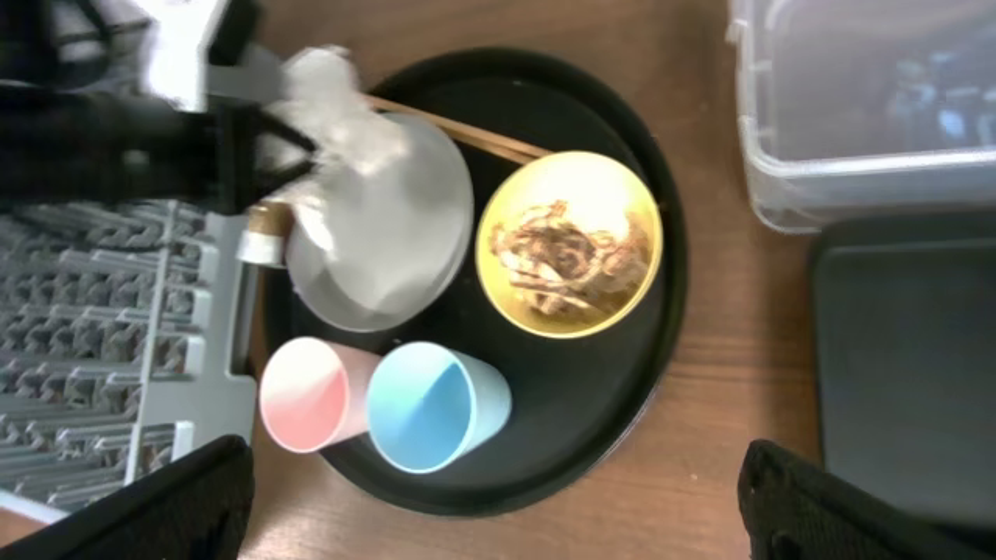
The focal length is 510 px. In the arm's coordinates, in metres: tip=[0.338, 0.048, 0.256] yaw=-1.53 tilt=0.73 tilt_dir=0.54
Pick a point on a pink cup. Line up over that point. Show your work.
Pink cup: pixel (316, 374)
Where the gripper would land: (648, 407)
Error right in the image: about -0.228 m
Error up in the image: about 0.019 m
Image right, in the arm's axes = (cos(yaw), sin(yaw)) = (cos(-1.53), sin(-1.53)) = (0.041, -0.999)
Image up, in the arm's axes = (-sin(yaw), cos(yaw)) = (0.999, 0.041)
Move = error right * image right + error up * image up = -0.228 * (0.041, -0.999) + 0.019 * (0.999, 0.041) = (0.010, 0.229) m
Target = tip + move = (0.338, 0.048) + (0.010, 0.229) = (0.348, 0.277) m
Distance to move = sqrt(0.010^2 + 0.229^2) = 0.229 m
Lined up before moving (within 0.02 m)? 0.229 >= 0.02, so no
